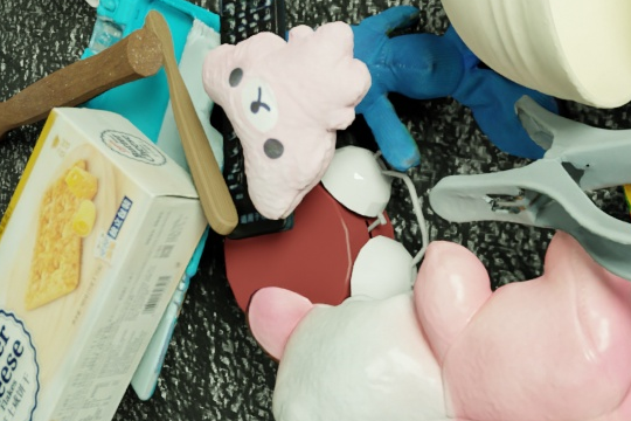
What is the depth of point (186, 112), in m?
0.610
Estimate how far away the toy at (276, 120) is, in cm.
54.2
